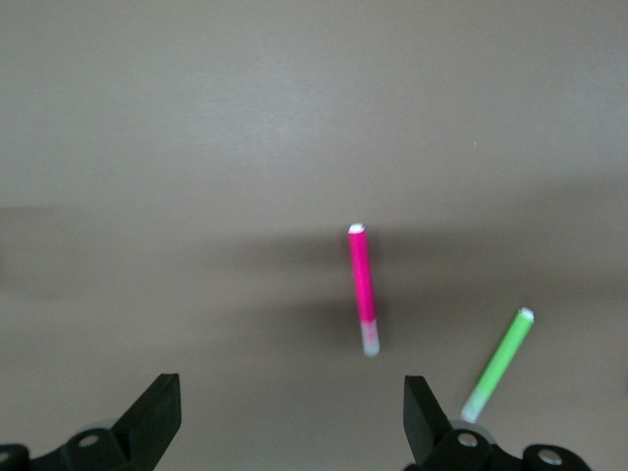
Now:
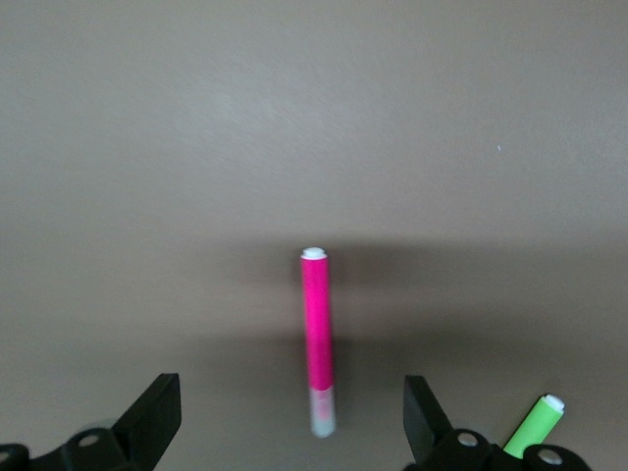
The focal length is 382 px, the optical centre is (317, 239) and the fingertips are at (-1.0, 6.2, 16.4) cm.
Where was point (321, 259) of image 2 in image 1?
[362, 232]
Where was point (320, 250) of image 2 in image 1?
[360, 226]
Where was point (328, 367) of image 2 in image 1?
[372, 306]
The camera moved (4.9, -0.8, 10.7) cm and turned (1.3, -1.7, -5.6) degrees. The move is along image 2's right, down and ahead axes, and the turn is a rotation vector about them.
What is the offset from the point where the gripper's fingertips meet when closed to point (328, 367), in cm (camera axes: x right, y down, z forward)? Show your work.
Same point in image 1: (372, 306)
Lens distortion: small
Without the rotation = (372, 306) rotated by (-1.3, 1.7, 5.6) degrees = (377, 321)
Disparity in x = 377 − 328 = 49 px
Pixels from centre = 377 − 317 = 60 px
Depth = (focal length × move right − pixels from centre × move ahead) ÷ disparity = (382 × 4.9 − 60 × 10.7) ÷ 49 = (1871.8 − 642) ÷ 49 = 1229.8 ÷ 49 = 25.1 cm
Right of the camera = (x − centre x) × depth ÷ focal length = (328 − 317) × 25.1 ÷ 382 = 0.7 cm
Down from the camera = (y − centre y) × depth ÷ focal length = (367 − 239) × 25.1 ÷ 382 = 8.4 cm
Offset = (right, down, depth) − fingertips = (0.7, 8.4, 25.1) − (-1.0, 6.2, 16.4) = (1.7, 2.2, 8.7) cm
Would the fingertips close on that exact spot? no
